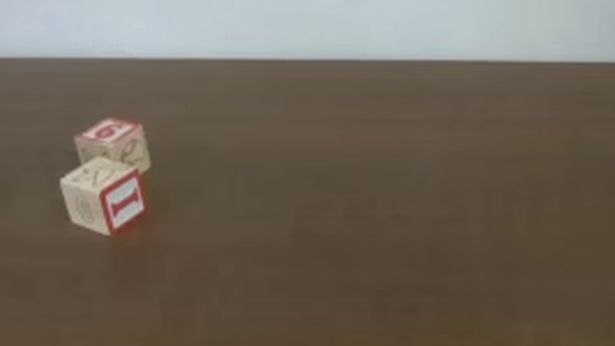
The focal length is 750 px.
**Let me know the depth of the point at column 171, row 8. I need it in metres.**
Roughly 0.645 m.

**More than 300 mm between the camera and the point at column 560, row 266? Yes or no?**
Yes.

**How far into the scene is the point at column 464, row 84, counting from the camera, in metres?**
0.574 m.

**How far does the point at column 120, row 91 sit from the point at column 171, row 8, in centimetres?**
The distance is about 8.7 cm.

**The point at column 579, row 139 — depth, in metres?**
Looks like 0.484 m.

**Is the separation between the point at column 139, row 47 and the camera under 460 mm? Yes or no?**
No.

